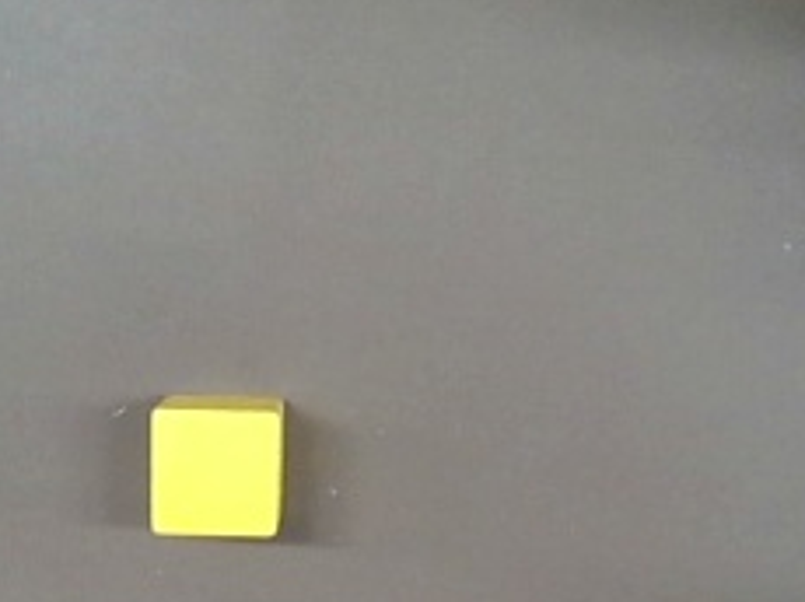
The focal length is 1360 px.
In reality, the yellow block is 2.0 inches wide.
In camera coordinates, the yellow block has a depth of 20.6 inches.
